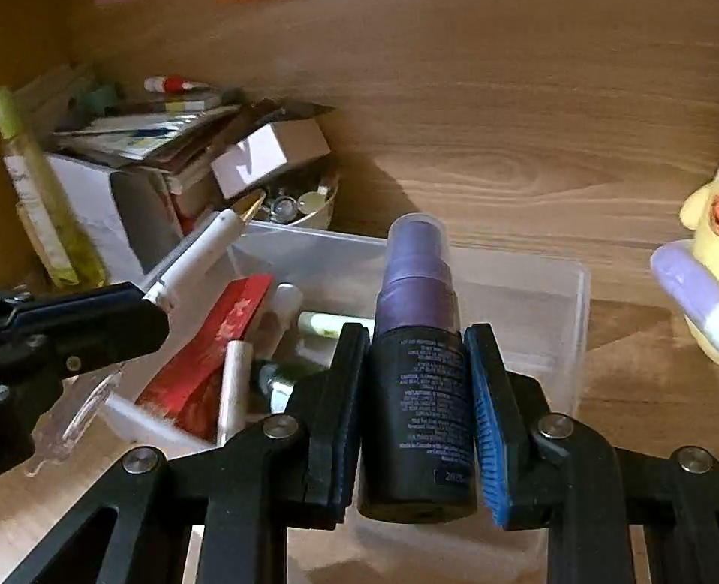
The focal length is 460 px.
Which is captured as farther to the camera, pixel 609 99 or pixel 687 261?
pixel 609 99

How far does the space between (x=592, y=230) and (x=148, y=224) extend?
14.40 inches

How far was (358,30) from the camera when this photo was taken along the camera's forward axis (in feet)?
1.024

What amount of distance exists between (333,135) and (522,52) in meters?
0.177

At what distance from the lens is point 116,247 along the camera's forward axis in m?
0.360

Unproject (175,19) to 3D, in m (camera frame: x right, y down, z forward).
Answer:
(-0.185, -0.250, 0.362)

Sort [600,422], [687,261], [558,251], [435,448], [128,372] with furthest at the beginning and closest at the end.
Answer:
[558,251] → [128,372] → [600,422] → [687,261] → [435,448]

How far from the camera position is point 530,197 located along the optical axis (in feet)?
1.144

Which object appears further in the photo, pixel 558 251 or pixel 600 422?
pixel 558 251

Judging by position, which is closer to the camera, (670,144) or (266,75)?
(670,144)

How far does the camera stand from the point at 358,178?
0.402m

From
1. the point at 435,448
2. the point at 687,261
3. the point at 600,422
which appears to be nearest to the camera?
the point at 435,448

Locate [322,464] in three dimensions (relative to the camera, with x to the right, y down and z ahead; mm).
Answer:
(-7, 30, 78)

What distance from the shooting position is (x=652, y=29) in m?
0.223

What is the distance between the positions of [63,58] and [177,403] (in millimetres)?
467

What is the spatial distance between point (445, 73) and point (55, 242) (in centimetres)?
37.4

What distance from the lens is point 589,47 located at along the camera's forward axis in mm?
253

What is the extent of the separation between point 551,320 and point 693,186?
0.171 metres

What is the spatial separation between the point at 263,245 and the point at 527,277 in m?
0.180

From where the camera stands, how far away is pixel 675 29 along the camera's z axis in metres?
0.215

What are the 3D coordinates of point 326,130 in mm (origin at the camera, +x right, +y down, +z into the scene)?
(-31, -138, 384)

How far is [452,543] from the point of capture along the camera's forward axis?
0.463ft

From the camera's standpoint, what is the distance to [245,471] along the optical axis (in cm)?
7.3
